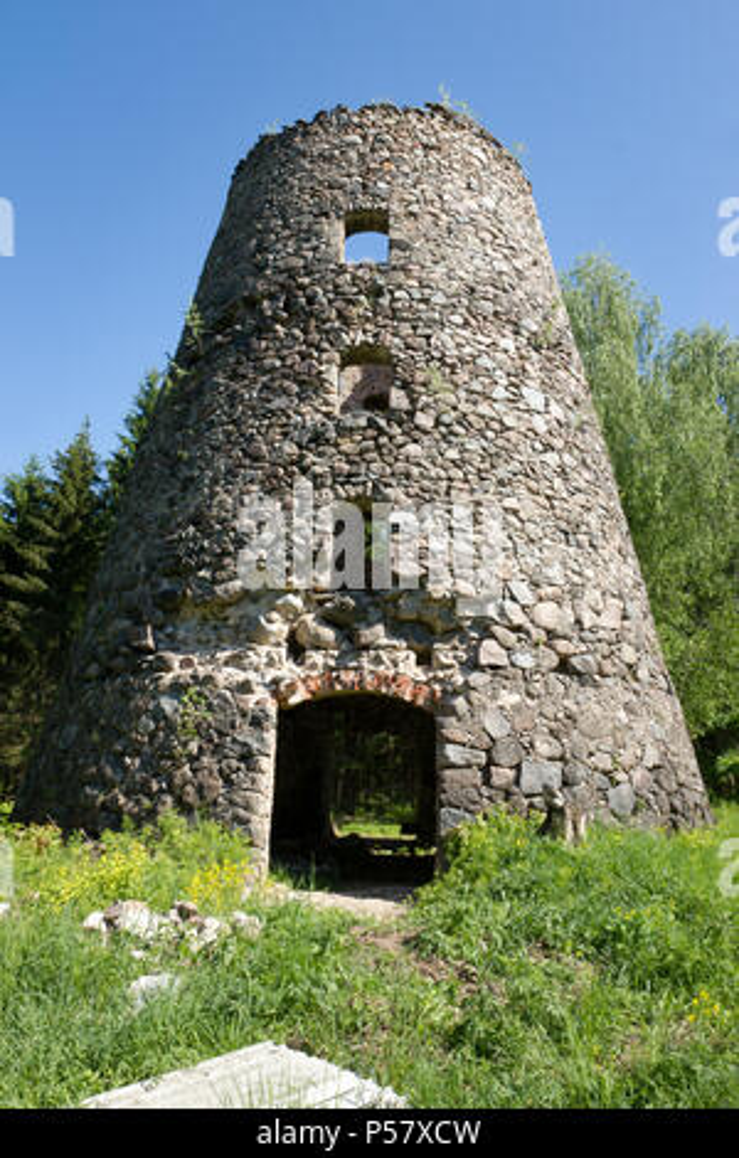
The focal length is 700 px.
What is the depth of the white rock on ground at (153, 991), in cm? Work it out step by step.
Opposite edges: (130, 1000), (179, 977)
Real size ≈ 24.2 cm
Apparent size = √((179 - 130)² + (1000 - 977)²) = 54 px
Depth = focal length × real size / apparent size = 700 × 24.2 / 54 = 313.7 cm
